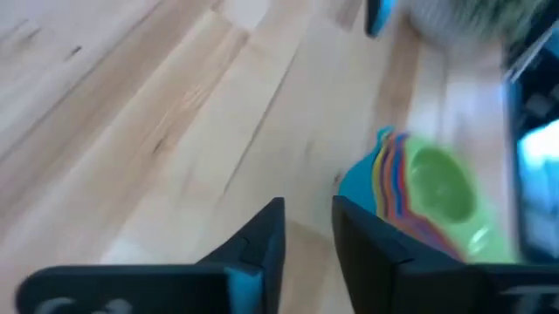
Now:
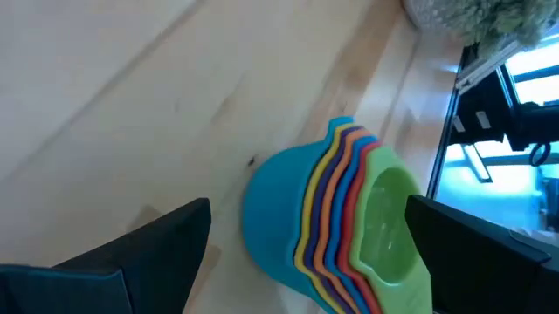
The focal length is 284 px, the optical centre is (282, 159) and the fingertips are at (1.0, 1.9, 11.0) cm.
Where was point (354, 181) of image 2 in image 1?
[401, 166]
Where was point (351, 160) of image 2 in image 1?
[395, 151]
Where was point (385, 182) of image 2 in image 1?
[427, 160]
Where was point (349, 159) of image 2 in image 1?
[394, 151]
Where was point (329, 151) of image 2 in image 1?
[380, 151]
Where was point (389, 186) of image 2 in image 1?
[432, 161]
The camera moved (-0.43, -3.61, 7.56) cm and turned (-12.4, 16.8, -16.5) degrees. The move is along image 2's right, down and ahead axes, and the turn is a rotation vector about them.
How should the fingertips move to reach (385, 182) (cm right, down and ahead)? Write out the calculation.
Match in image 1: (427, 160)
Lens distortion: small
Without the rotation = (427, 160) rotated by (12.4, -16.8, 16.5) degrees = (338, 128)
Parallax in y = 128 - 182 = -54 px
Pixels from centre = 128 - 159 = -31 px
Depth = (focal length * move down - pixels from centre * move ahead) / parallax = (284 * (-3.61) - (-31) * 7.56) / (-54) = (-1025.24 - (-234.36)) / (-54) = -790.88 / (-54) = 14.6 cm
Right of the camera = (x - centre x) * depth / focal length = (385 - 282) * 14.6 / 284 = 5.3 cm
Down from the camera = (y - centre y) * depth / focal length = (182 - 159) * 14.6 / 284 = 1.2 cm
From the fingertips = (right, down, depth) - fingertips = (5.3, 1.2, 14.6) - (1.0, 1.9, 11.0) = (4.3, -0.7, 3.6) cm
Is that point where the fingertips would close? no
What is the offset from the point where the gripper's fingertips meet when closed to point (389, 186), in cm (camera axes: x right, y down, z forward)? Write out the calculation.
Match in image 1: (432, 161)
Lens distortion: small
Without the rotation = (432, 161) rotated by (12.4, -16.8, 16.5) degrees = (341, 130)
Parallax in y = 130 - 186 = -56 px
Pixels from centre = 130 - 159 = -29 px
Depth = (focal length * move down - pixels from centre * move ahead) / parallax = (284 * (-3.61) - (-29) * 7.56) / (-56) = (-1025.24 - (-219.24)) / (-56) = -806 / (-56) = 14.4 cm
Right of the camera = (x - centre x) * depth / focal length = (389 - 282) * 14.4 / 284 = 5.4 cm
Down from the camera = (y - centre y) * depth / focal length = (186 - 159) * 14.4 / 284 = 1.4 cm
From the fingertips = (right, down, depth) - fingertips = (5.4, 1.4, 14.4) - (1.0, 1.9, 11.0) = (4.4, -0.5, 3.4) cm
Is that point where the fingertips would close? no
